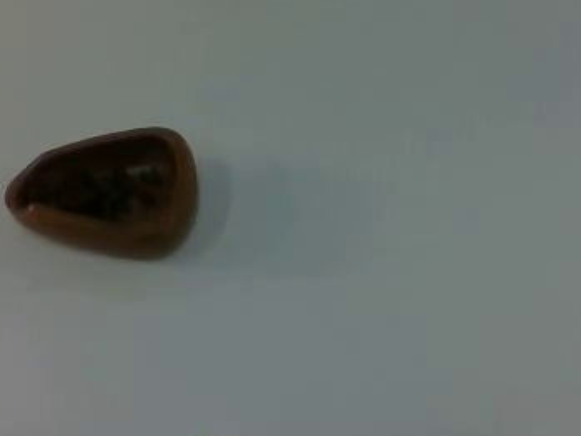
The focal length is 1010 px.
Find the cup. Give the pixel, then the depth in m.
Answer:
[105, 192], 0.515 m

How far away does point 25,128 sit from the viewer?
1.840 feet

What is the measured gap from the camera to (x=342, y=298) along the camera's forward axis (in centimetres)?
47.5

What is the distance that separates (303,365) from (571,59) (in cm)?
25.6

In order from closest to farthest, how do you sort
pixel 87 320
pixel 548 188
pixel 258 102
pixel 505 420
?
pixel 505 420, pixel 87 320, pixel 548 188, pixel 258 102

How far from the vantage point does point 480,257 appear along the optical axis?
0.49 m

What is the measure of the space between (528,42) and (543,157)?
0.310 ft

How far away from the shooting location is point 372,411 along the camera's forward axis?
0.43m

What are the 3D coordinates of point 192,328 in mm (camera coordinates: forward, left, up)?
(467, 45, -51)

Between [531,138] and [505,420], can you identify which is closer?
[505,420]

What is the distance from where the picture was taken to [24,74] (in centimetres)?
59.2

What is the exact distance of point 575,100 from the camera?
559 mm

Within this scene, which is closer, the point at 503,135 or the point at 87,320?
the point at 87,320

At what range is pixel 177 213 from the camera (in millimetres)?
484

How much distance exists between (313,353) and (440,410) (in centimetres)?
6.2

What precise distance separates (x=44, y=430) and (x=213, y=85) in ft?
0.75

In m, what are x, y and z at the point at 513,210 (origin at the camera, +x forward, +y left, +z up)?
(0.508, -0.111, 0.004)

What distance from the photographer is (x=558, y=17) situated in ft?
2.00
